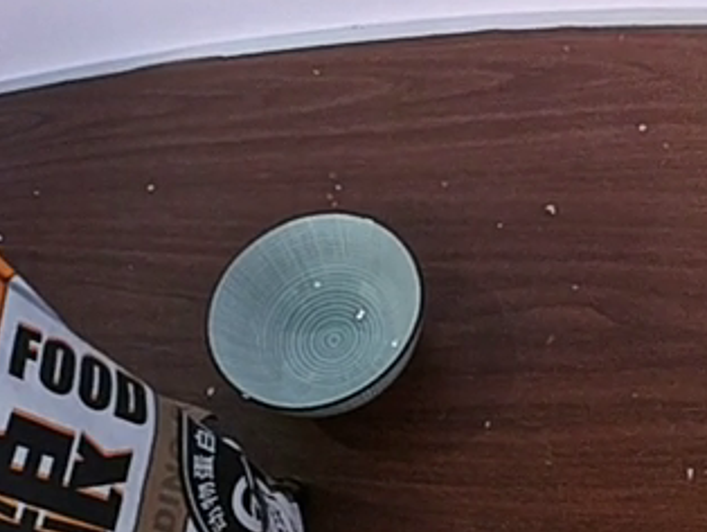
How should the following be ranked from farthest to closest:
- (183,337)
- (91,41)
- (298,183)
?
(91,41)
(298,183)
(183,337)

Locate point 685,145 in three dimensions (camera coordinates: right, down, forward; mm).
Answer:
(209, -75, 447)

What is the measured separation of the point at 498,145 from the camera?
19.00 inches

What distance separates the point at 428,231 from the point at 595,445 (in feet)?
0.537

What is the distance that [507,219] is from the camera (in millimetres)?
450

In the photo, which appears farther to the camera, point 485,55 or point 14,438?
point 485,55

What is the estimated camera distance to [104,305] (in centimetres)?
49.1

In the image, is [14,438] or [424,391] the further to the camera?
[424,391]

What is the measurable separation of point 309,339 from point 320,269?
0.125 ft

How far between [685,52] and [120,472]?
1.513 ft

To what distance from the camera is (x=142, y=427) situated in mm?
213

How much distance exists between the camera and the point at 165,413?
0.731 ft

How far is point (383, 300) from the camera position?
39.4 cm

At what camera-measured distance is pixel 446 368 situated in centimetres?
40.7

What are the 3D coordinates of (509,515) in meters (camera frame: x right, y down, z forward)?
(0.079, 0.119, 0.356)

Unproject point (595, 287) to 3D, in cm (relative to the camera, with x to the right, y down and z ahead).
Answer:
(13.4, 1.1, 41.1)

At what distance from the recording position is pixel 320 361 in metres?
0.404

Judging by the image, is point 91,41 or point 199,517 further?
point 91,41

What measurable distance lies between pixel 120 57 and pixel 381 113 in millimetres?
270

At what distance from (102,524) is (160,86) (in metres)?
0.478

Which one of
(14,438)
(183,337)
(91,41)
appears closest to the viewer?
(14,438)

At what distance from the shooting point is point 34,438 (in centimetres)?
18.7

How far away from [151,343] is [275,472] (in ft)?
0.410
